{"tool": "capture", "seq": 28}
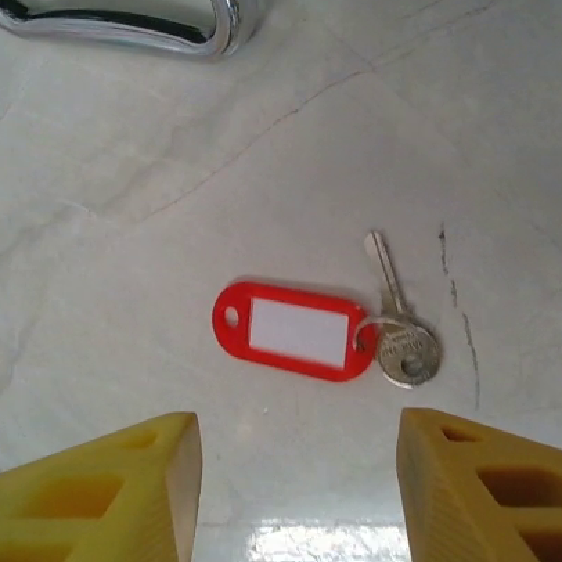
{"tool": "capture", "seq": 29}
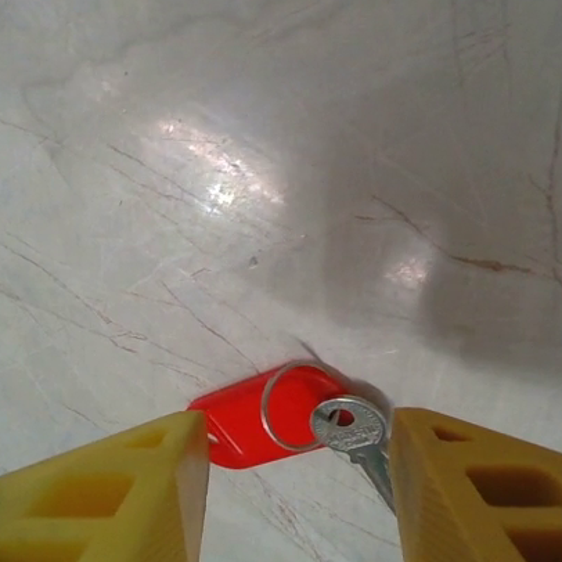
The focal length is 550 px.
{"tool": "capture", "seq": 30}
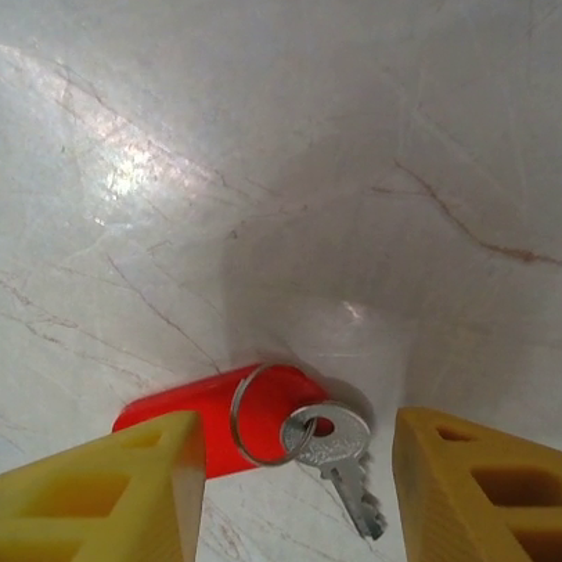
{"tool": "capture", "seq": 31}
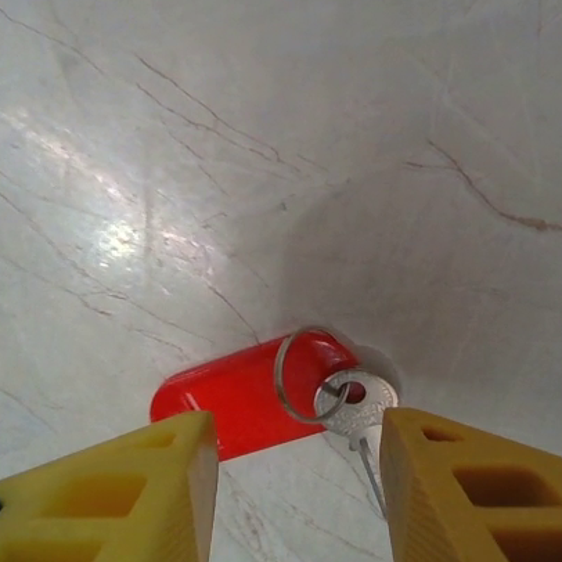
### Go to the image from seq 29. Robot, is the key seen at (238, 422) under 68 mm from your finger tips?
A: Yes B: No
A: Yes

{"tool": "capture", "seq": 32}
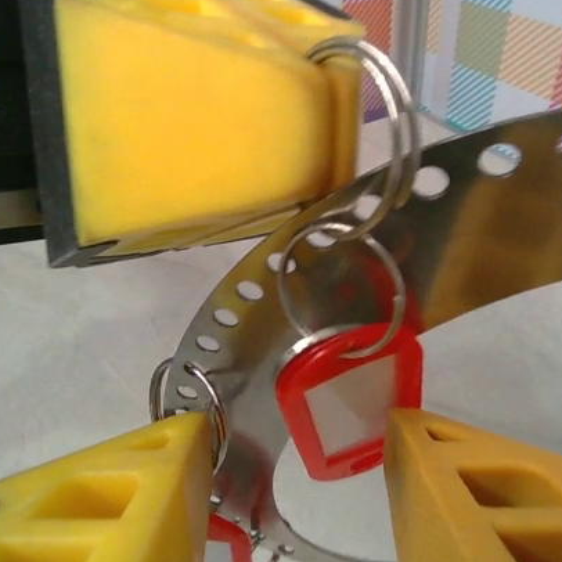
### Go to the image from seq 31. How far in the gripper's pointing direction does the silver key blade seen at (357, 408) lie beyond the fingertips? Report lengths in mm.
14 mm

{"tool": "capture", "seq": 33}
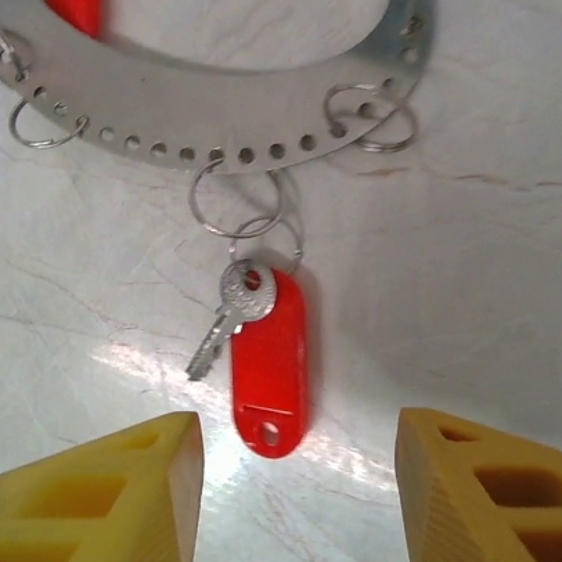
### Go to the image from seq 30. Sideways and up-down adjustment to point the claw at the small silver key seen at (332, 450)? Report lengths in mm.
right by 7 mm, down by 9 mm

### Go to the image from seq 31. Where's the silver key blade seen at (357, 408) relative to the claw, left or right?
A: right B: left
A: right

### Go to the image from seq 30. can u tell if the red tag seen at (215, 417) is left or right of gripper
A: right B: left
B: left

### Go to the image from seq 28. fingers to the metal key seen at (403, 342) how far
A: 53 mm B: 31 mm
A: 53 mm

